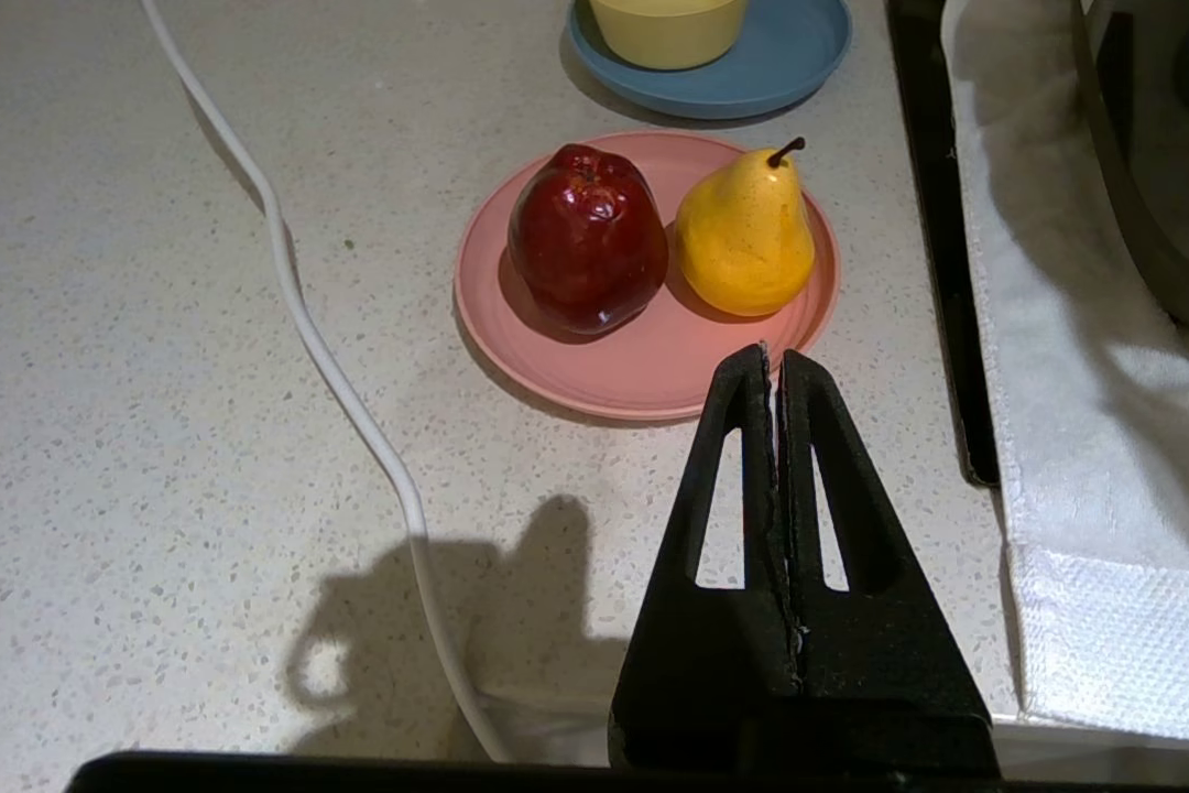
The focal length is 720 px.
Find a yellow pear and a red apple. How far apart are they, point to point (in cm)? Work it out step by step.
Yellow pear: pixel (743, 224), depth ~ 31.3 cm
Red apple: pixel (587, 243), depth ~ 29.0 cm
Difference in the image plane ~ 6.7 cm
Depth difference = 31.3 - 29.0 = 2.3 cm
Distance = sqrt(difference in the image plane**2 + depth difference**2) = sqrt(6.7**2 + 2.3**2) = 7.1 cm
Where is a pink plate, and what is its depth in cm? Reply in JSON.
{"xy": [631, 376], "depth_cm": 33.3}
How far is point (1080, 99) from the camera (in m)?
0.430
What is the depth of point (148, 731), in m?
0.253
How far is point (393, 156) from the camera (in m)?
0.411
